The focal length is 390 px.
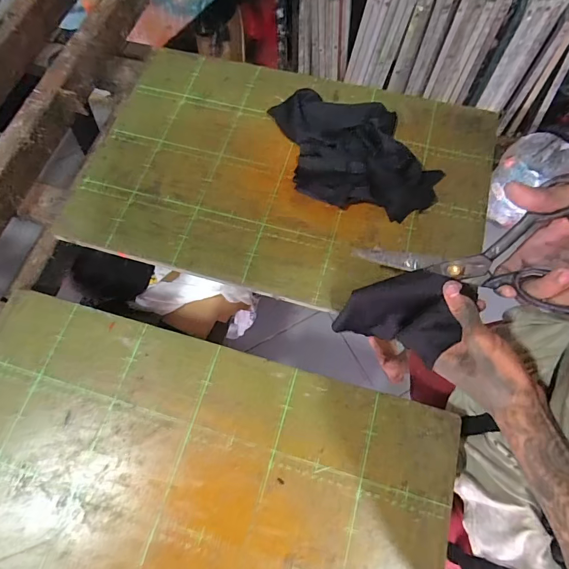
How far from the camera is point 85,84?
639mm

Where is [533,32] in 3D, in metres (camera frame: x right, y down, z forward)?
(0.771, -0.779, 1.196)

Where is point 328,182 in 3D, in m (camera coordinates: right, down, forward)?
(0.064, -0.149, 0.564)

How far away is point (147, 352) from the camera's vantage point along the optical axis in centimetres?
48.8

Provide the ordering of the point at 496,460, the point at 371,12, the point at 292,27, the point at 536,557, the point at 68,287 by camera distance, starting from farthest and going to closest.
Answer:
the point at 292,27 > the point at 371,12 > the point at 68,287 > the point at 496,460 > the point at 536,557

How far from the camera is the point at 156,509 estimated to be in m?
0.420

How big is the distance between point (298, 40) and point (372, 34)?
307 mm

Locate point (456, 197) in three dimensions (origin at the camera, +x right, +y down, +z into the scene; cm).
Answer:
(25.1, -12.7, 56.3)

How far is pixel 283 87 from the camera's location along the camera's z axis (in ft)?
2.091

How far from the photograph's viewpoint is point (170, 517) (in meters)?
0.418

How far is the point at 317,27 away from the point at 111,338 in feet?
4.563

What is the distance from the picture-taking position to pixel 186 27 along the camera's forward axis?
4.427 ft

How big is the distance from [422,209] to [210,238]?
30.6cm

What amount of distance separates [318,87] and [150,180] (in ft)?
1.028

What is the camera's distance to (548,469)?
302mm

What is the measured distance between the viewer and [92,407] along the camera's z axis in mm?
468

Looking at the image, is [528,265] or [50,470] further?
[50,470]

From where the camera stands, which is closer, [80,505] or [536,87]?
[80,505]

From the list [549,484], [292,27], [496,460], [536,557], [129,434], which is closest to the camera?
[549,484]

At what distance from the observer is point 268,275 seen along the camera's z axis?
0.526 m

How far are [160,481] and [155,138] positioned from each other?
491mm

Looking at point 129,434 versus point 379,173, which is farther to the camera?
point 379,173

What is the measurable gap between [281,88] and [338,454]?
55.8 cm
